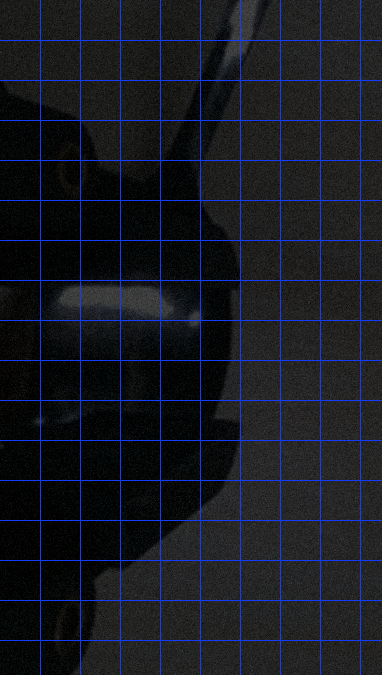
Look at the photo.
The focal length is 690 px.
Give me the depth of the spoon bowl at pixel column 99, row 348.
3.7 in
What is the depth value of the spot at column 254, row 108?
4.6 in
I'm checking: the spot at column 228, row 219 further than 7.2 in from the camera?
no
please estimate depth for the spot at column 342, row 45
4.8 in
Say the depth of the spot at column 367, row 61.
4.9 in
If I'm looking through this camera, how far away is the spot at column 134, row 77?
4.3 in
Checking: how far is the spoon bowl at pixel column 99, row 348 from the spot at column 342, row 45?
2.9 in
